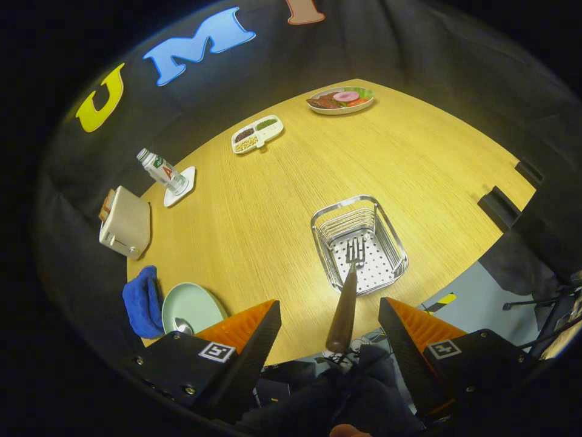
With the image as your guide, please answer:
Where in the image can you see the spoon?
(183, 326)

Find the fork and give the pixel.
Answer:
(346, 291)

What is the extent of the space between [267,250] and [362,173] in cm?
22.8

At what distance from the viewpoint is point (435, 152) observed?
0.969ft

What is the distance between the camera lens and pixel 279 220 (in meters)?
0.349

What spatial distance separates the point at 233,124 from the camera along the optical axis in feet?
2.270

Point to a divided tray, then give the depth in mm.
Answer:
(257, 134), 541 mm

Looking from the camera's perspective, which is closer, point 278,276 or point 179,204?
point 278,276

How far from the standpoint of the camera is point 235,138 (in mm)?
585

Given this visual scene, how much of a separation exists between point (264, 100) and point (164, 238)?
2.116 feet

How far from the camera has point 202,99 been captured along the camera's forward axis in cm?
53.9

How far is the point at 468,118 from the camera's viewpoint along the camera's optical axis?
331mm

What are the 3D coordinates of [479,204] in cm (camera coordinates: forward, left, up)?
(21.1, -29.6, 3.2)

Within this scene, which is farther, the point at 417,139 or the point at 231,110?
the point at 231,110

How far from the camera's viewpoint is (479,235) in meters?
0.195

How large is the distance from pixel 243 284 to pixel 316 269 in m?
0.129

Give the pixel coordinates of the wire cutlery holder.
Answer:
[359,241]

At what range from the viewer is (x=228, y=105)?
1.994 feet

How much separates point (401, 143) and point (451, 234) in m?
0.242

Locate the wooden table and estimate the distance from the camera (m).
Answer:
(278, 182), 0.401 m

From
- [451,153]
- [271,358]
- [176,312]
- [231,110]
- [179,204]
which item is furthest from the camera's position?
[231,110]

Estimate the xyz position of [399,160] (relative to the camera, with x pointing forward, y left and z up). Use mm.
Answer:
(318, -198, 129)

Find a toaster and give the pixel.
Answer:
(125, 223)
